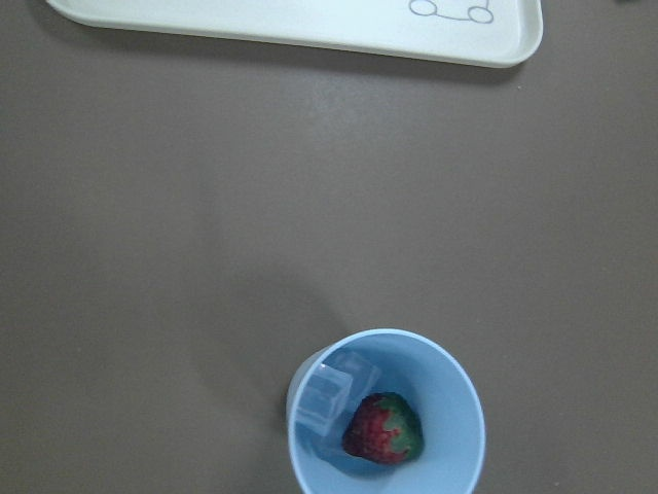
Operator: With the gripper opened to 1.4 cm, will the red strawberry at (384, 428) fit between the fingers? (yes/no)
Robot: No.
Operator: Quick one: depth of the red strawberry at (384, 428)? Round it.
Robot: 22 cm.
